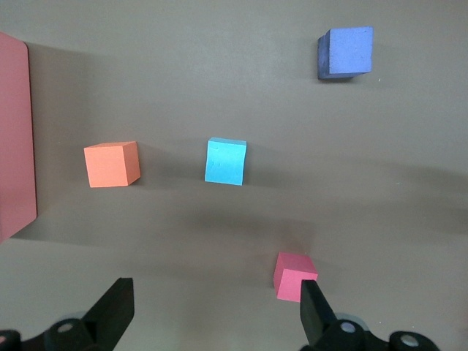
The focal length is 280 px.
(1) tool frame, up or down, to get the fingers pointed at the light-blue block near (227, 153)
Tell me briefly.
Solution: It's up.
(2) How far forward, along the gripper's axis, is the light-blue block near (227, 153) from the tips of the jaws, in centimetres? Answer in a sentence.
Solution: Measured along the approach axis, the fingertips are short of the light-blue block near (227, 153) by 26.5 centimetres.
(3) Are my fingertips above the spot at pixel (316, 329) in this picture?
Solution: Yes.
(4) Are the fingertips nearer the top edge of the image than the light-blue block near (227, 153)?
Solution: No.
